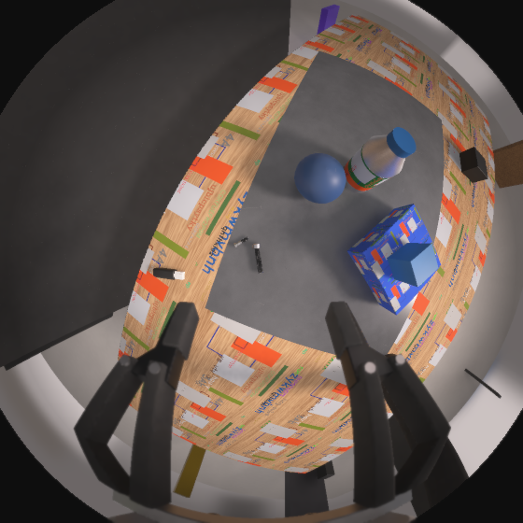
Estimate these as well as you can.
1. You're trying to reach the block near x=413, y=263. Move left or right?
right
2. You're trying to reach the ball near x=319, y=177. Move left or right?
right
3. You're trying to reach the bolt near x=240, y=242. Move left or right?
left
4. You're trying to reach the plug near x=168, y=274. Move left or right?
left
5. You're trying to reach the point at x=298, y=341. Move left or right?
right
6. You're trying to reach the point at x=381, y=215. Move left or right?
right
